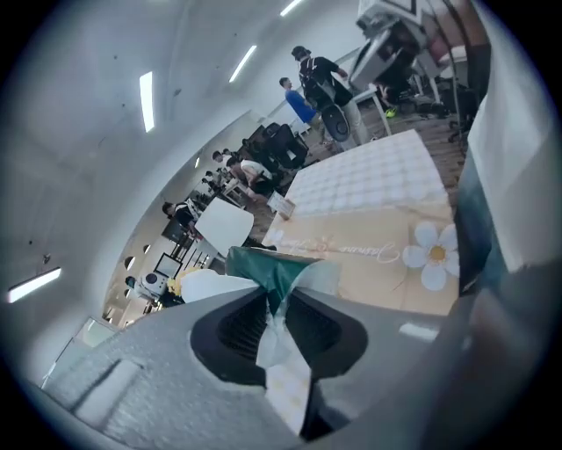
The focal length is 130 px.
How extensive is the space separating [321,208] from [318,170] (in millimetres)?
345

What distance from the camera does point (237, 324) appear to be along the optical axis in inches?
2.70

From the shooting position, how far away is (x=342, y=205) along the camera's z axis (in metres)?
0.507

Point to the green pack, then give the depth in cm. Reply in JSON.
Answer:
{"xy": [263, 264], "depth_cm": 11.7}

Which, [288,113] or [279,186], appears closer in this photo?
[279,186]

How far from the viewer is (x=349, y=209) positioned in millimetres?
469

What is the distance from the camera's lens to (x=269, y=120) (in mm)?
4299

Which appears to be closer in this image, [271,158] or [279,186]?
[271,158]

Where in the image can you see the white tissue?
[280,338]

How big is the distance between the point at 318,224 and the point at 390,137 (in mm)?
594

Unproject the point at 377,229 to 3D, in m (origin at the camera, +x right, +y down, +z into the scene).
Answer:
(0.299, 0.020, 0.348)

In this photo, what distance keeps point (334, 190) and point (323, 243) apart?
0.906 ft

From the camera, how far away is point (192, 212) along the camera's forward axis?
1.598m

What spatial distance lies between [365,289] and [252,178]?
217.9 centimetres

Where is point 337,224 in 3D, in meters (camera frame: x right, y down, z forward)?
(0.220, 0.005, 0.469)

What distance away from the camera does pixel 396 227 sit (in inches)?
12.06

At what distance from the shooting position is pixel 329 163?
742 mm

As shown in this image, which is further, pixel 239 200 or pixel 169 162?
pixel 239 200

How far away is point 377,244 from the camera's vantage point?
0.325 metres
